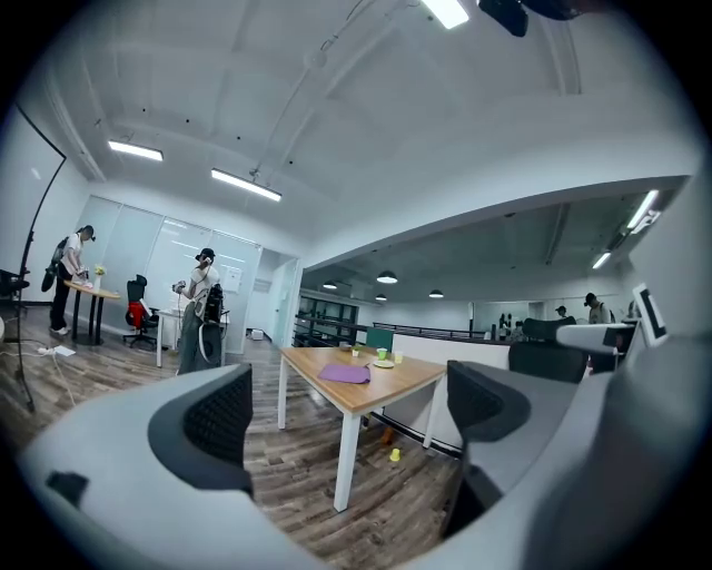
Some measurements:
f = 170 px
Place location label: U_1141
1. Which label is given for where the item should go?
The item should go to the location labelled U_1141.
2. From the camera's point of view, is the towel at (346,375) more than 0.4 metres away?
yes
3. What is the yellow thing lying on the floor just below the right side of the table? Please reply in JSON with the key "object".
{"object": "small yellow cup"}
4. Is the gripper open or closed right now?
The gripper is open.
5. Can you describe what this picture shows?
A fisheye view of a bright office-like room with a wood-look floor, where a gripper faces a wooden-topped table holding a purple cloth and some small dishes, while people in caps stand in the background.
